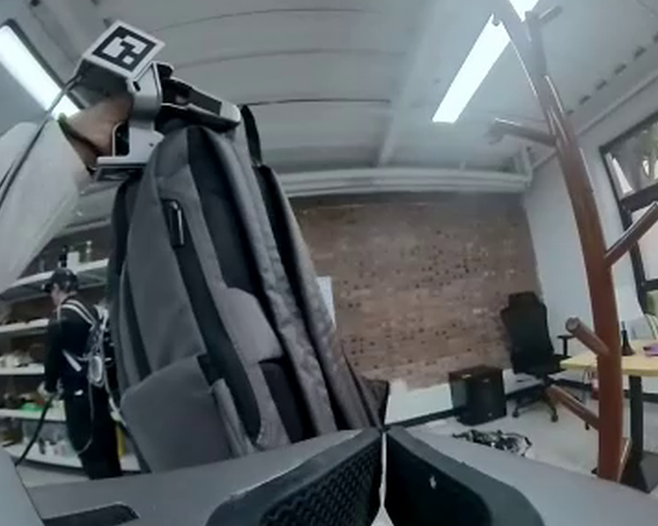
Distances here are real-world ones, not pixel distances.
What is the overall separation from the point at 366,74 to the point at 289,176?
106.7 cm

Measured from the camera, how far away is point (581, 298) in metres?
2.115

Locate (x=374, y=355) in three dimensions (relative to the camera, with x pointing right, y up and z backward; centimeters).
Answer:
(42.3, -89.0, -255.6)

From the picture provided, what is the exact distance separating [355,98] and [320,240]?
1338 mm

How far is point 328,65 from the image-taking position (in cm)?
177.6

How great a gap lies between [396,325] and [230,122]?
100.80 inches

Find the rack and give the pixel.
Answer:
(584, 248)

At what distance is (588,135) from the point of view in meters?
1.954

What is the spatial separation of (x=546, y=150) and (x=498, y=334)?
2.129m

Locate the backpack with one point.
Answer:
(213, 286)

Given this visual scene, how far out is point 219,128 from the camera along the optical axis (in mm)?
311

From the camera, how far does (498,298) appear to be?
2679mm

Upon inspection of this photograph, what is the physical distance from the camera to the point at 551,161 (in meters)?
2.424

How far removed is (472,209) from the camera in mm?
2930

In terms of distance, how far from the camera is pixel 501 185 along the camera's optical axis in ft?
9.024

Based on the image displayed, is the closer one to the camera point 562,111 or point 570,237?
point 562,111

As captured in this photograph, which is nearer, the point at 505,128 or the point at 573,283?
the point at 505,128

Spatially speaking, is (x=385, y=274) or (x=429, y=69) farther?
(x=385, y=274)

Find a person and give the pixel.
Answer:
(76, 362)

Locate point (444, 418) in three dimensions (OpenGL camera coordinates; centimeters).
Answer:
(112.6, -156.2, -236.5)
